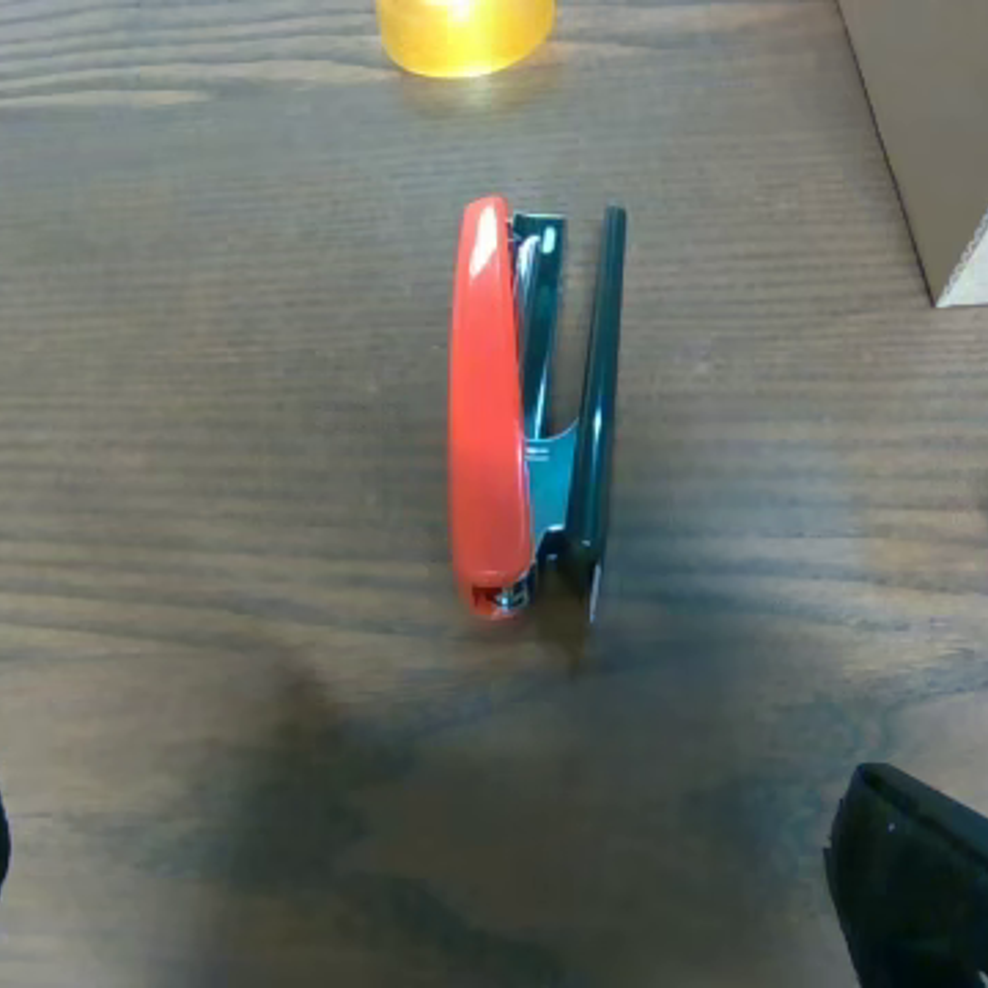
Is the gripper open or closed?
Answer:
Wide open.
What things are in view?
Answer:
There's a red and dark stapler on a wooden surface, a glowing yellow object at the top, part of a brown cardboard-like object at the top right, and dark gripper fingertips near the bottom.
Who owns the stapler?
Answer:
I can't tell from a photo who it belongs to.
Along the gripper frame's vertical axis, how far is the red stapler @ x=517, y=413 from where the gripper points? A rough figure will do.
Answer:
1 cm up.
The red stapler @ x=517, y=413 — how far ahead of the fingertips along the approach axis? A rough figure will do.
Answer:
10 cm.
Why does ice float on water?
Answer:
Ice is less dense than liquid water, because water expands as it freezes.
What's the horizontal offset of the red stapler @ x=517, y=413 from the tool tip in this view? A rough figure will do.
Answer:
2 cm to the right.
